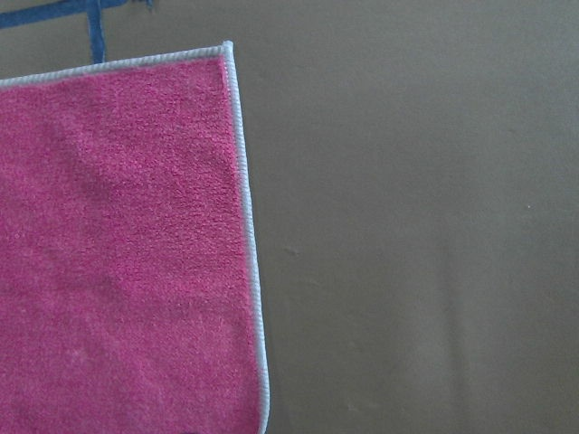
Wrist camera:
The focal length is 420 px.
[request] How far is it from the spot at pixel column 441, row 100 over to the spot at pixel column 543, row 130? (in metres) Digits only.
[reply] 0.057
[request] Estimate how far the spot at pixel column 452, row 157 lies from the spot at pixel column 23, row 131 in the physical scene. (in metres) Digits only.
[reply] 0.265
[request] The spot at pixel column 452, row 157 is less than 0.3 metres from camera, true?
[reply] Yes
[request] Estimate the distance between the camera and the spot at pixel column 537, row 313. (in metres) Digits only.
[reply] 0.227
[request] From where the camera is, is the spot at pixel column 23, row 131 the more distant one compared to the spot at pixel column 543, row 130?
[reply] Yes
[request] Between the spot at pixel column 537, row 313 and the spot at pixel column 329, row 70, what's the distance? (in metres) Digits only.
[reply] 0.178
